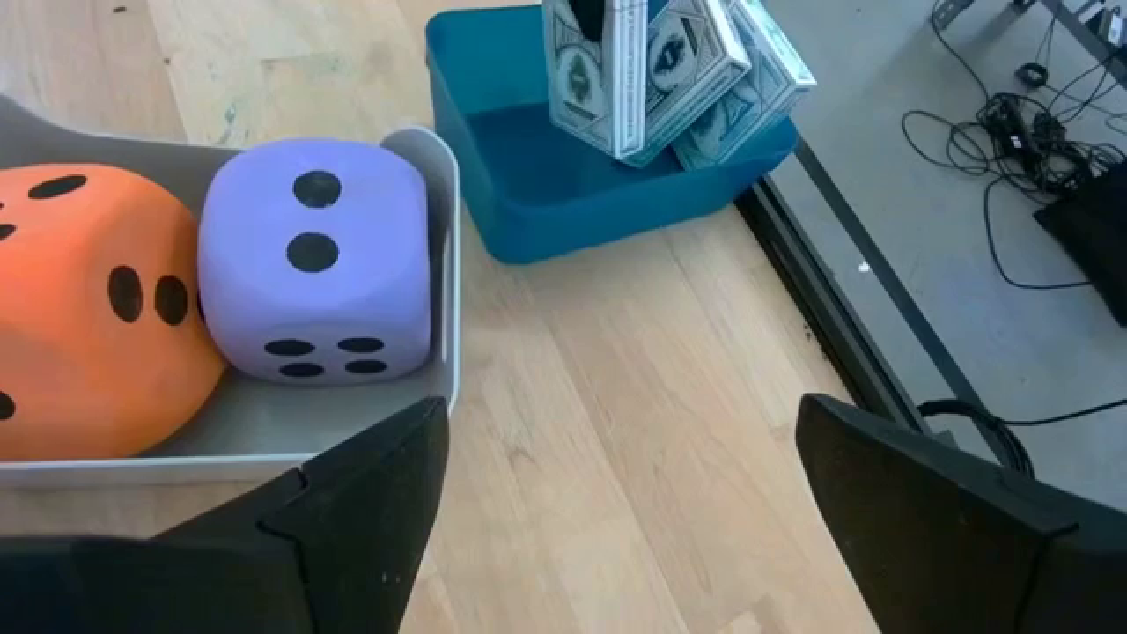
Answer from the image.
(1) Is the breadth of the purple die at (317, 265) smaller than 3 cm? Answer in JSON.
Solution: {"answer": false}
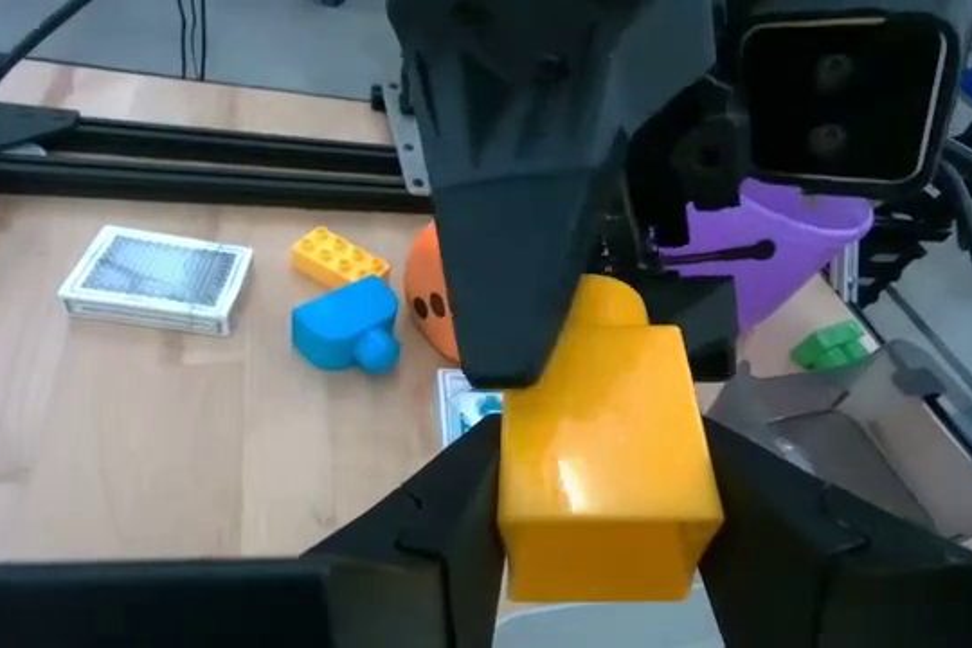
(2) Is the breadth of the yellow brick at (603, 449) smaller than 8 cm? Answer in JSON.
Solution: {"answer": true}
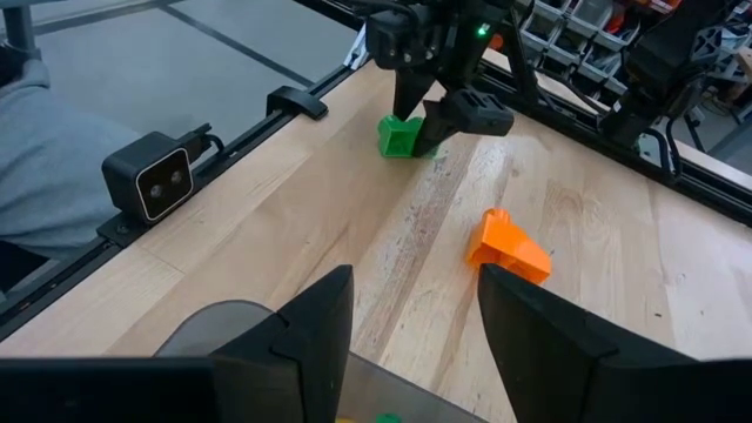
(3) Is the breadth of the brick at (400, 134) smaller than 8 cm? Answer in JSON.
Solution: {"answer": true}
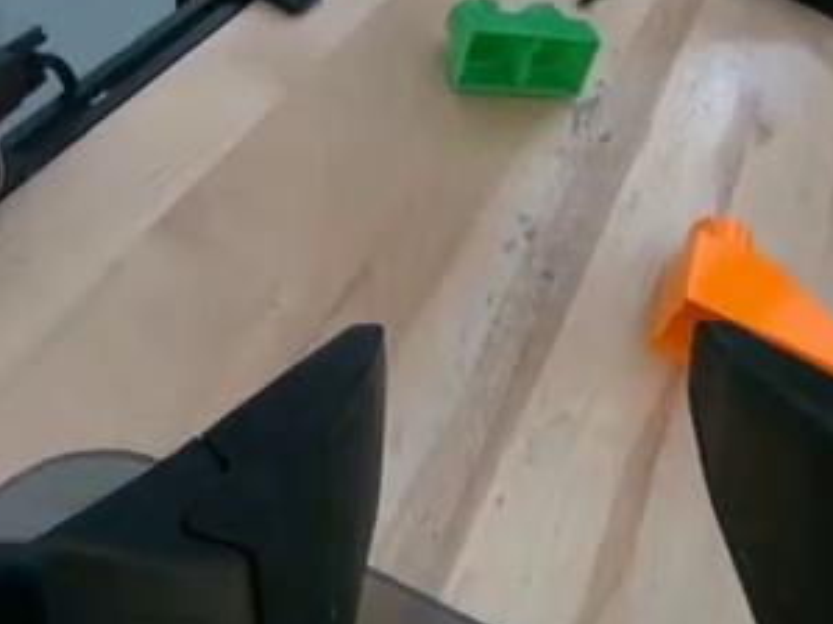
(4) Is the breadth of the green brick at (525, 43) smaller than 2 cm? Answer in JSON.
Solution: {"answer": false}
